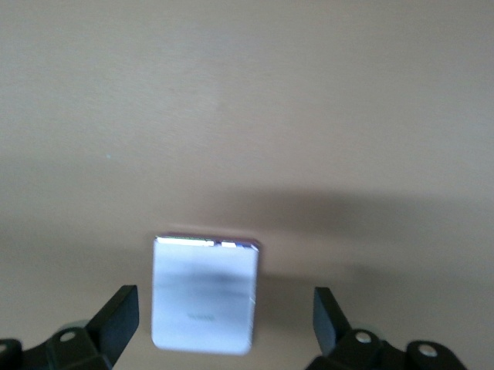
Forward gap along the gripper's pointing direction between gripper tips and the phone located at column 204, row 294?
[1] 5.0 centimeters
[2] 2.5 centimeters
1
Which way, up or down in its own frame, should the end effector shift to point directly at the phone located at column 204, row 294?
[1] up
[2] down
2
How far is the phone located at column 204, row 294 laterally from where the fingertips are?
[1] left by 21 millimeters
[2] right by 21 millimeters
1
